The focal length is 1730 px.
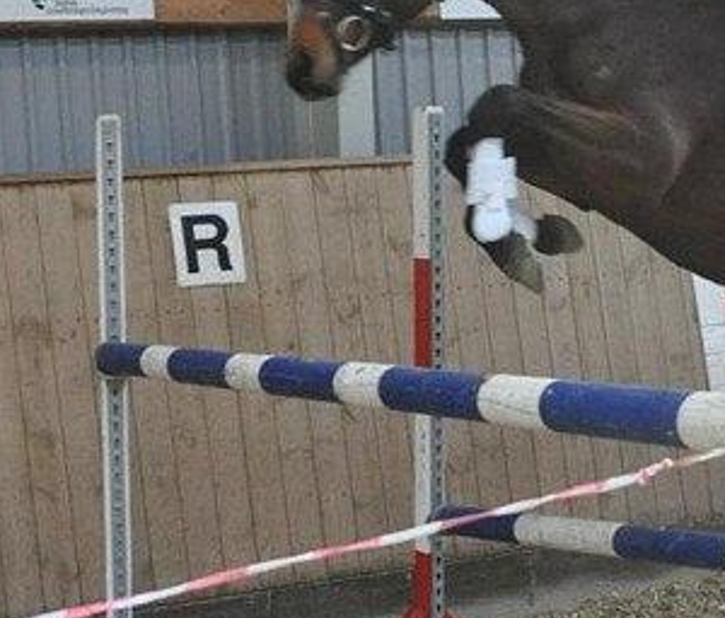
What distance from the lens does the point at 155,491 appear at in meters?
4.55

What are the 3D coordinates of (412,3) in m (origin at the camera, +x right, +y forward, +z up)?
(0.10, 3.42, 0.60)

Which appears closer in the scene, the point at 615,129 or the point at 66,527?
the point at 615,129

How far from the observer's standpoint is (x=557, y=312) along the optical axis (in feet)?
16.3

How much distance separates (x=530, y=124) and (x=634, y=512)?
2144mm

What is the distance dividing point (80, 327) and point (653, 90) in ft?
5.83

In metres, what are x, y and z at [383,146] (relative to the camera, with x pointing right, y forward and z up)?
(0.06, 5.25, 0.49)

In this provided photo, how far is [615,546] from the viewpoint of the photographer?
3.33 m

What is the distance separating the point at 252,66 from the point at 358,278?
0.80 m

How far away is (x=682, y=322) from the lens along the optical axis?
5107 millimetres

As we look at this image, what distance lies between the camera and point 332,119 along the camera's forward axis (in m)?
5.00

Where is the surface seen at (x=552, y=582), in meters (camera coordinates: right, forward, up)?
(0.55, 4.95, -0.79)

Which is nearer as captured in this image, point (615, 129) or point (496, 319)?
point (615, 129)

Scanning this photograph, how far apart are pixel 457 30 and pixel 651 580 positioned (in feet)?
5.89

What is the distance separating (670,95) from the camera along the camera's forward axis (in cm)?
344

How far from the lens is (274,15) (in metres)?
5.12

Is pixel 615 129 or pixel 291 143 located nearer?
pixel 615 129

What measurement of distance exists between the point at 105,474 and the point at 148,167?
1.27 meters

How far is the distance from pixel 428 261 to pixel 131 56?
1.56 meters

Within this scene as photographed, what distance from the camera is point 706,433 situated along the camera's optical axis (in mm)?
1857

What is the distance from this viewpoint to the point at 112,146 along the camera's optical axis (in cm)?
383
